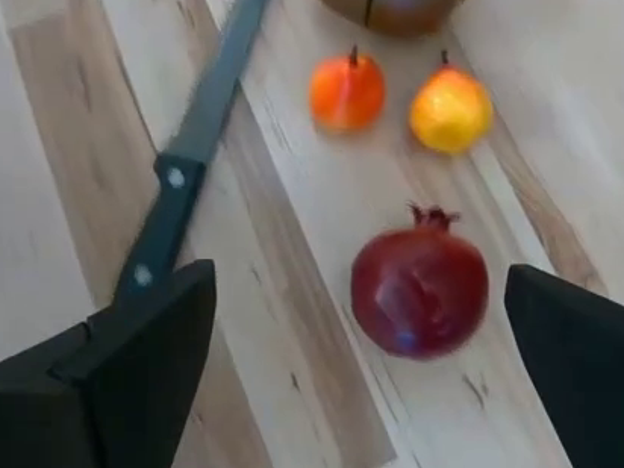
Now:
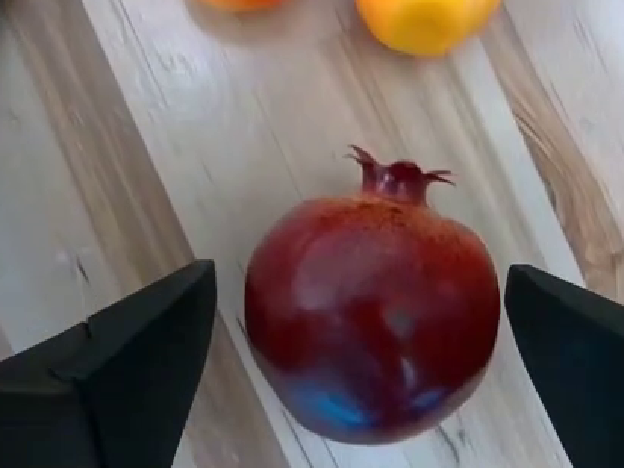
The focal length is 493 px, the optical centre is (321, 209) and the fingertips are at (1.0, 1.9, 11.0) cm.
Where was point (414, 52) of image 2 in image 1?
[444, 150]
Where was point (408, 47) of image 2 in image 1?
[439, 148]
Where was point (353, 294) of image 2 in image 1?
[407, 273]
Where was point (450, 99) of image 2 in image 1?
[470, 176]
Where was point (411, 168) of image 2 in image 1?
[438, 210]
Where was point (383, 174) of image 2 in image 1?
[425, 216]
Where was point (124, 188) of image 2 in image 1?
[280, 229]
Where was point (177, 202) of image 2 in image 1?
[308, 236]
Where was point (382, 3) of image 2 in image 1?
[423, 125]
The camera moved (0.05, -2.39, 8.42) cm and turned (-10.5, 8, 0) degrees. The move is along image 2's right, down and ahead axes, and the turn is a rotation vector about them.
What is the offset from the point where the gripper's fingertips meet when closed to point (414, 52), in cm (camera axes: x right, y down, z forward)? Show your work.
Match in image 1: (444, 150)
Lens distortion: small
Without the rotation = (444, 150) rotated by (10.5, -8, 0) degrees = (376, 58)
Shift in x = 376 − 414 = -38 px
Pixels from centre = 376 − 321 = 55 px
Depth = (focal length × move right − pixels from centre × move ahead) / shift = (493 × 0.05 − 55 × 8.42) / (-38) = (24.65 − 463.1) / (-38) = -438.45 / (-38) = 11.5 cm
Right of the camera = (x − centre x) × depth / focal length = (414 − 321) × 11.5 / 493 = 2.2 cm
Down from the camera = (y − centre y) × depth / focal length = (52 − 209) × 11.5 / 493 = -3.7 cm
Offset = (right, down, depth) − fingertips = (2.2, -3.7, 11.5) − (1.0, 1.9, 11.0) = (1.2, -5.6, 0.5) cm
Between the fingers? no
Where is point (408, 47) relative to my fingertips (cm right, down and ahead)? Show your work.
Match in image 1: (439, 148)
Lens distortion: small
Without the rotation = (439, 148) rotated by (10.5, -8, 0) degrees = (371, 56)
Shift in x = 371 − 408 = -37 px
Pixels from centre = 371 − 321 = 50 px
Depth = (focal length × move right − pixels from centre × move ahead) / shift = (493 × 0.05 − 50 × 8.42) / (-37) = (24.65 − 421) / (-37) = -396.35 / (-37) = 10.7 cm
Right of the camera = (x − centre x) × depth / focal length = (408 − 321) × 10.7 / 493 = 1.9 cm
Down from the camera = (y − centre y) × depth / focal length = (47 − 209) × 10.7 / 493 = -3.5 cm
Offset = (right, down, depth) − fingertips = (1.9, -3.5, 10.7) − (1.0, 1.9, 11.0) = (0.9, -5.4, -0.3) cm
Between the fingers? no
